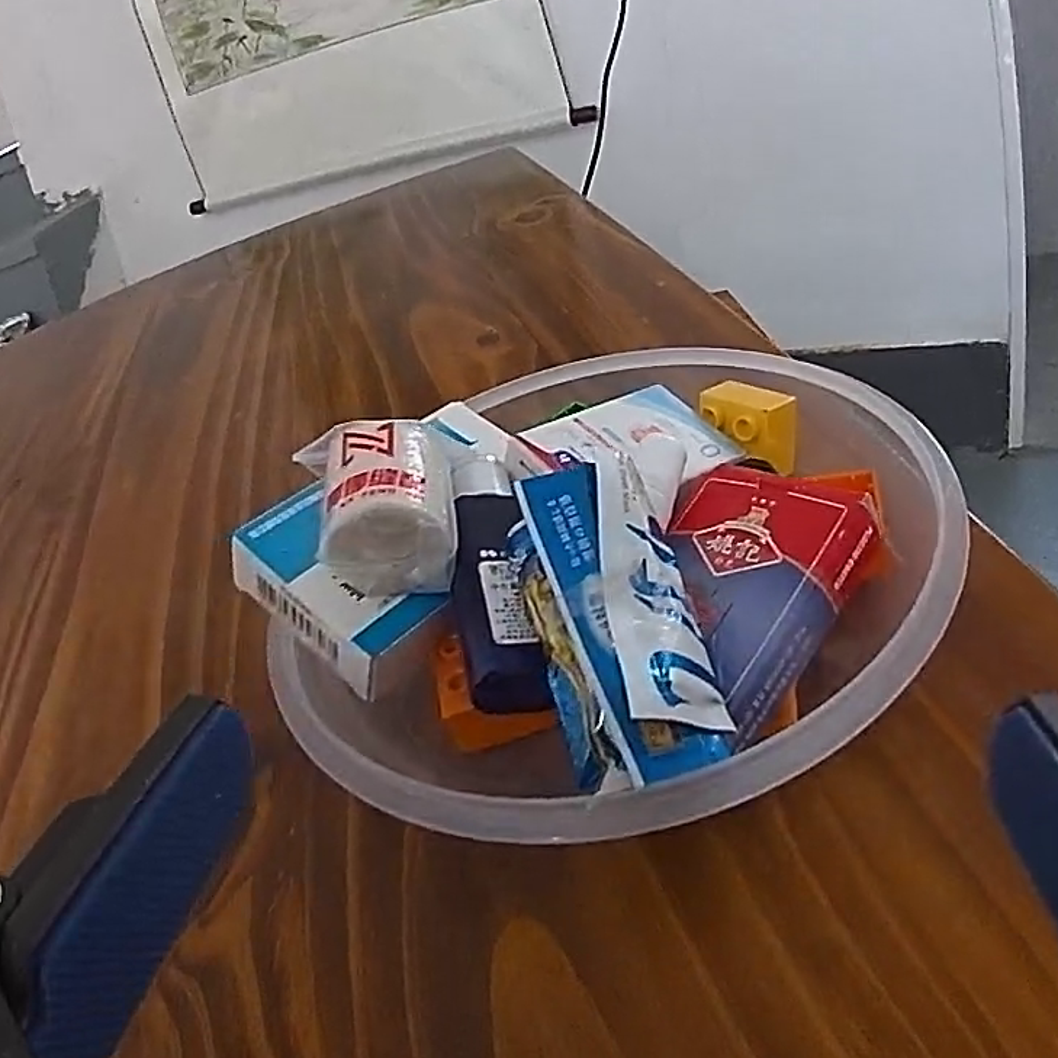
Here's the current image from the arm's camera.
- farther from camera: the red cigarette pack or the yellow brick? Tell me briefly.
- The more distant is the yellow brick.
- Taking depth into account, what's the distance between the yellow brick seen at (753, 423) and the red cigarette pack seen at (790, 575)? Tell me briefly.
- It's about 0.097m.
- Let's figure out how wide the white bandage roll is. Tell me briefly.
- 0.036m
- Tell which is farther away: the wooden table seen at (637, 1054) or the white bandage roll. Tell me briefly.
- Probably the white bandage roll.
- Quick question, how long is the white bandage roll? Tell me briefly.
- I make the white bandage roll about 0.053m.
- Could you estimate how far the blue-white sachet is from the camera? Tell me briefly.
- It's about 0.212m away.
